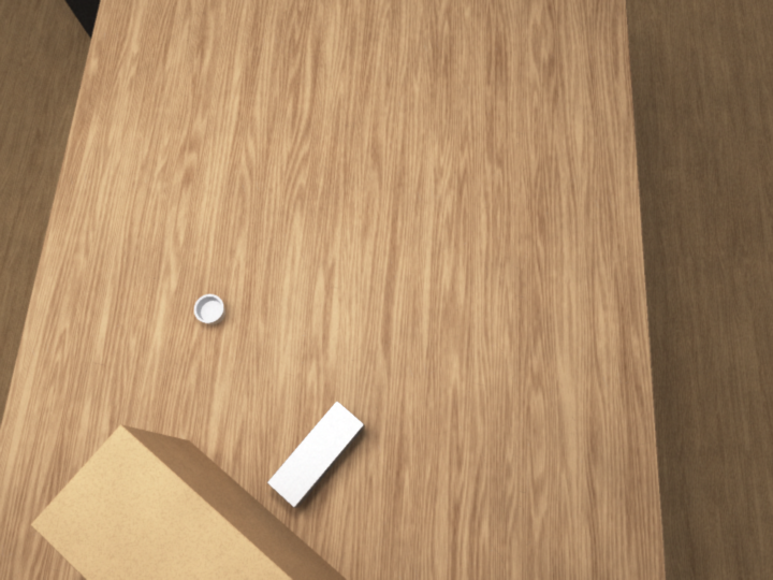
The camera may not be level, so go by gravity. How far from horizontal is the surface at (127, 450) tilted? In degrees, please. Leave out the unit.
0
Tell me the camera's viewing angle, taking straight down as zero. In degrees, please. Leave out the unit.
17
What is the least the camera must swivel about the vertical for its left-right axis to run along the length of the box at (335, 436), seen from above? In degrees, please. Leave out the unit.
50
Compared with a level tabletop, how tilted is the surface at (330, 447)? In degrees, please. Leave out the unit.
0
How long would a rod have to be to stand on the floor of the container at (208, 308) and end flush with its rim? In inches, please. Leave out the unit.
0.5
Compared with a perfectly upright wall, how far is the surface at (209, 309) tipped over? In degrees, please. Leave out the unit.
89
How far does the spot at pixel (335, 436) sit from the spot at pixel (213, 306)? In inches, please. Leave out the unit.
8.0
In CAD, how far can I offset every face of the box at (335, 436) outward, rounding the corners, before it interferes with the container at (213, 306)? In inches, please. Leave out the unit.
6.2
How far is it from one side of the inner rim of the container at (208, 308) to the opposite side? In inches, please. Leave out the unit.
1.1
